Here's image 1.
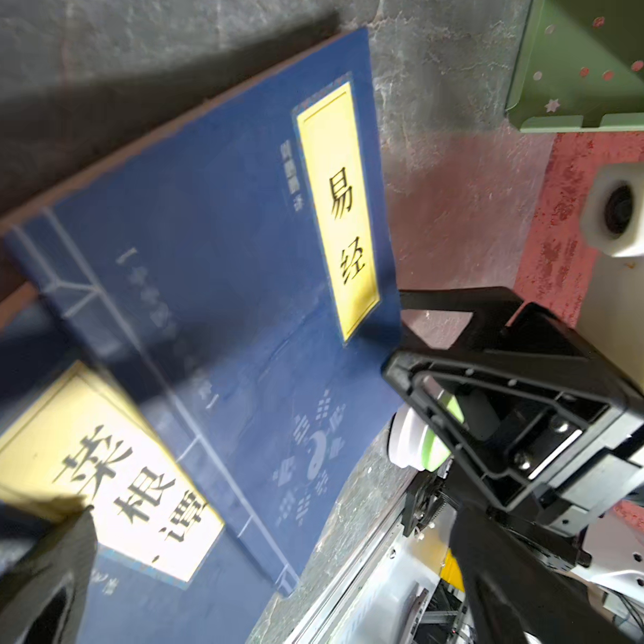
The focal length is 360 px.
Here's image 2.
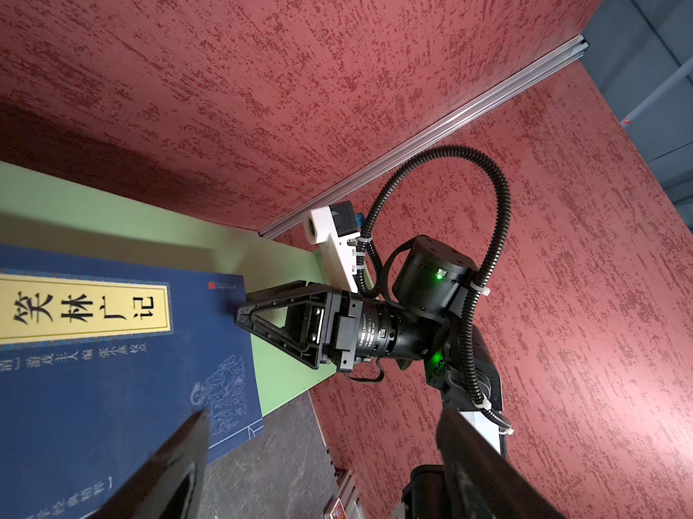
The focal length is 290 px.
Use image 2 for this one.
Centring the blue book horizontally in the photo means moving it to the right.
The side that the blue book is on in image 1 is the left.
